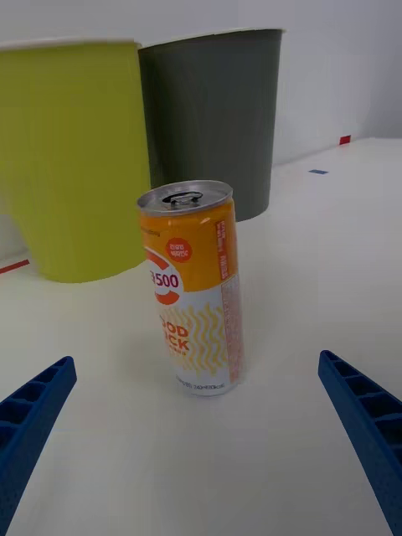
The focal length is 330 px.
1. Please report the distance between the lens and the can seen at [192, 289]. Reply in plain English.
Seen from the camera, the can seen at [192, 289] lies at a depth of 17.4 cm.
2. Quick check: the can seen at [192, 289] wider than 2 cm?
yes
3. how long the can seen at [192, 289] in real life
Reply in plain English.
The actual length of the can seen at [192, 289] is close to 13.5 cm.
